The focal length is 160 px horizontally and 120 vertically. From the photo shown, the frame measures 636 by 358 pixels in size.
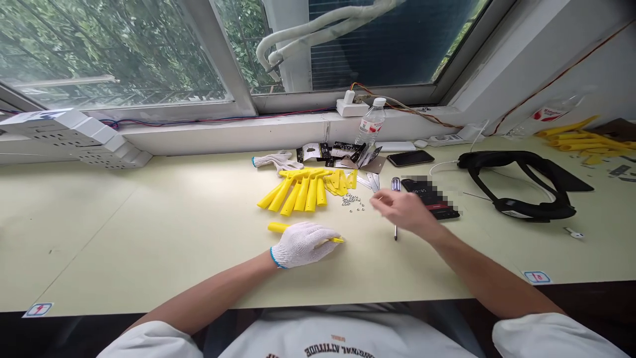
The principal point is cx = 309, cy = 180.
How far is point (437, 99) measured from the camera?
0.589 metres

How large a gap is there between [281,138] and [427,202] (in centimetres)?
53.4

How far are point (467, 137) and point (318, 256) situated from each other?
0.748 metres

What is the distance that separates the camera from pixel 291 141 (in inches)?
23.48

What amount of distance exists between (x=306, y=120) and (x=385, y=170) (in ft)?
1.158

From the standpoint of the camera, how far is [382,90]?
0.595m

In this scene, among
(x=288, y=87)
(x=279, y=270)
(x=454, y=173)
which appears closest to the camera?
(x=279, y=270)

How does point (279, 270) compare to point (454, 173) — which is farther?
point (454, 173)

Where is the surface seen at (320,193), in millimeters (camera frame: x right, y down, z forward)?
(33, 50, 455)

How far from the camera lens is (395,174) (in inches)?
20.08

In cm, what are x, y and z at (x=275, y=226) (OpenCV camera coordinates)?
(-8.3, 15.2, 39.2)

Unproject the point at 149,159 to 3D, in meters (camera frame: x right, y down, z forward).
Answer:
(-0.647, -0.107, 0.639)

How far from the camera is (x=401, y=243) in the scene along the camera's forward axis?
373 mm

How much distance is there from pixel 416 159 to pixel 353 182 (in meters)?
0.586

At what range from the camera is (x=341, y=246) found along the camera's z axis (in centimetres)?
37.3

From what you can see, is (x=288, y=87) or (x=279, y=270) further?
(x=288, y=87)

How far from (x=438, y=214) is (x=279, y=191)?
0.429m

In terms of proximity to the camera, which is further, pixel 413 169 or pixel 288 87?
pixel 288 87

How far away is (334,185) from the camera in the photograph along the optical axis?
49.1cm

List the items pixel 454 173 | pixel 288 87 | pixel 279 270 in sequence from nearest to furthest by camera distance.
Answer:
pixel 279 270, pixel 454 173, pixel 288 87

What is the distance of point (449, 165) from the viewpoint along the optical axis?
20.82 inches

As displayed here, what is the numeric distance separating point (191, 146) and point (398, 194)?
0.720 meters

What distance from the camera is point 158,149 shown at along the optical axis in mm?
609
